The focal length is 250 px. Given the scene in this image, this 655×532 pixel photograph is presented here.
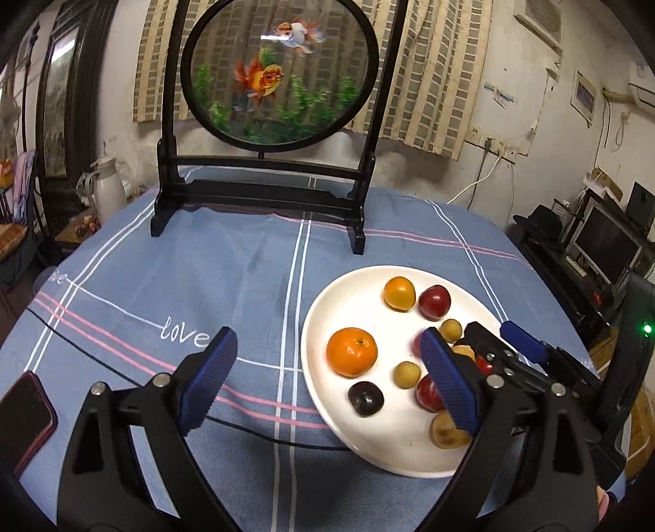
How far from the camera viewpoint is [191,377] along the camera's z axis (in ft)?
0.235

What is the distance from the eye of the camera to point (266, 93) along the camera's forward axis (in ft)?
1.002

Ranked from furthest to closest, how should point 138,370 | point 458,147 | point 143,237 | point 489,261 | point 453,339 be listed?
point 458,147 → point 489,261 → point 143,237 → point 453,339 → point 138,370

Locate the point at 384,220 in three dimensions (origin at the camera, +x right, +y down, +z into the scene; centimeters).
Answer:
(11.0, -7.6, 47.5)

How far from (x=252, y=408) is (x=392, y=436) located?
121 mm

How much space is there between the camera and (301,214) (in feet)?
1.495

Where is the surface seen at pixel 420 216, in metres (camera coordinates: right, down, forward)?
(0.200, -0.092, 0.511)

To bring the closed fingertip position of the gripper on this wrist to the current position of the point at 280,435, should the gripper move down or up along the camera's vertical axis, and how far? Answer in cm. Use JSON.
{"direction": "down", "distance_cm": 10.8}

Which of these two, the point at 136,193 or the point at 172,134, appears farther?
the point at 136,193

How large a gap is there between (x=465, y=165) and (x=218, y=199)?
1.056 metres

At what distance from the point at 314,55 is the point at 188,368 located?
0.387 metres

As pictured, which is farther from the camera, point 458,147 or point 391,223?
point 458,147

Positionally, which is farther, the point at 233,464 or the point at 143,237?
the point at 143,237

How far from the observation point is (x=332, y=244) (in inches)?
15.74

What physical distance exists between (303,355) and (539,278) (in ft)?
1.835

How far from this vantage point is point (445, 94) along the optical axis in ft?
2.400

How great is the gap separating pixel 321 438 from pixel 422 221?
0.444 m

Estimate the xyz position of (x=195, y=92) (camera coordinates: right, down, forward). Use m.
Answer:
(-0.204, -0.259, 0.287)

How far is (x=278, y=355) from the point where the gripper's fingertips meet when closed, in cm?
12.0

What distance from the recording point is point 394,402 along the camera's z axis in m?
0.198

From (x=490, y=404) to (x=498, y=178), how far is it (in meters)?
1.301

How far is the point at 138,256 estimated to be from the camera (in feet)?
0.941

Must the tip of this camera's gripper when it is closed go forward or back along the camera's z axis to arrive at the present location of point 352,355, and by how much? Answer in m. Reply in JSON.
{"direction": "forward", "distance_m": 0.068}

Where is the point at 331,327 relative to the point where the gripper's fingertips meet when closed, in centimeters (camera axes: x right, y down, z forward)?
(0.5, 3.4, 11.8)

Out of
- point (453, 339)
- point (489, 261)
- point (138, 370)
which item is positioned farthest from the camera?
point (489, 261)

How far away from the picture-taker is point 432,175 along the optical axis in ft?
3.337

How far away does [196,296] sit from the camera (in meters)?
0.258
